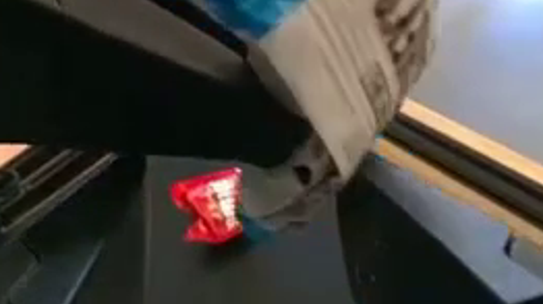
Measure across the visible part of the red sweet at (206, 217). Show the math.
True size ≈ 6.2 cm
Endpoints: (206, 174), (206, 245)
Size in the image = 245 − 174 = 71 px
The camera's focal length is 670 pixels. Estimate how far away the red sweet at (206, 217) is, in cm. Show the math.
Distance from the camera = focal length × true size ÷ size in the image = 670 × 6.2 ÷ 71 = 58.5 cm
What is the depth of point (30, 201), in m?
0.672
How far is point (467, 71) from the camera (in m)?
1.841
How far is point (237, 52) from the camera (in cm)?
9.7
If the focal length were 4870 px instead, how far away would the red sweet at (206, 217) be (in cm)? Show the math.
Distance from the camera = focal length × true size ÷ size in the image = 4870 × 6.2 ÷ 71 = 425.3 cm
